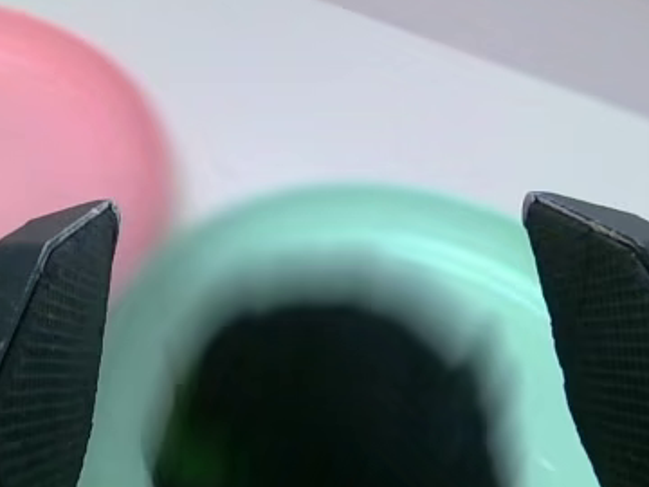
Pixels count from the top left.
<question>Can you tell if the point at x=152, y=244 is closer to the camera than the point at x=9, y=450? Answer in JSON.</question>
<answer>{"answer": false}</answer>
<question>From where the camera stands, is the point at x=572, y=339 or the point at x=186, y=282 closer? Answer in JSON.</question>
<answer>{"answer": "point at x=572, y=339"}</answer>
<question>What distance is there between the point at x=186, y=282 and the point at x=9, y=450 in mm? Answer in JSON.</question>
<answer>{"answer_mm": 158}</answer>
<question>What distance is there between the point at x=152, y=244 and the point at x=31, y=374 in mm? Answer in JSON.</question>
<answer>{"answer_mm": 163}</answer>
